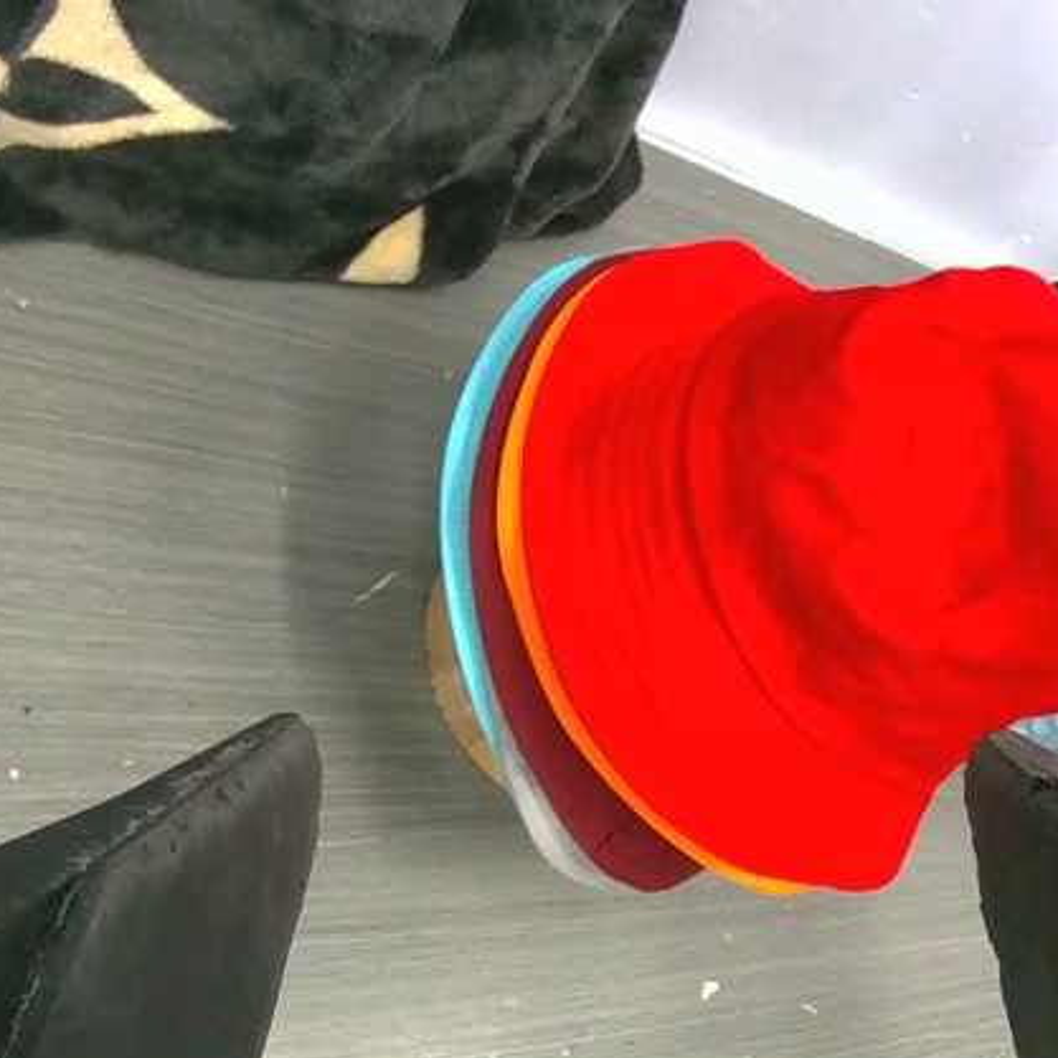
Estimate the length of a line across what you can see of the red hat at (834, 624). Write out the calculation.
Real size ≈ 19.6 cm
Opposite edges: (809, 883), (867, 287)
Size in the image = √((867 − 809)² + (883 − 287)²) = 599 px
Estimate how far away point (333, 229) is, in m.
0.468
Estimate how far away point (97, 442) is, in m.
0.426
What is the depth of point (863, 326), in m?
0.315
